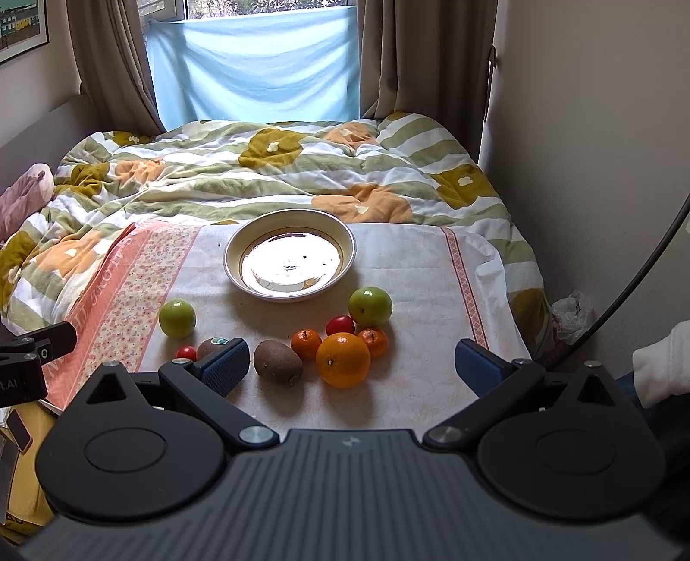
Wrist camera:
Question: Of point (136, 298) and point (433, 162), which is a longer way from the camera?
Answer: point (433, 162)

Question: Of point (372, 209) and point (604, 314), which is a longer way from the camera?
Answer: point (372, 209)

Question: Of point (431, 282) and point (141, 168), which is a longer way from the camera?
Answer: point (141, 168)

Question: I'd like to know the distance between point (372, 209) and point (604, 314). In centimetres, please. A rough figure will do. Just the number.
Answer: 65

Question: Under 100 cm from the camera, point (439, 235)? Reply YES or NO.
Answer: YES

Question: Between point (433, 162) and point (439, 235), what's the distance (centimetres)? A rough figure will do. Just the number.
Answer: 68

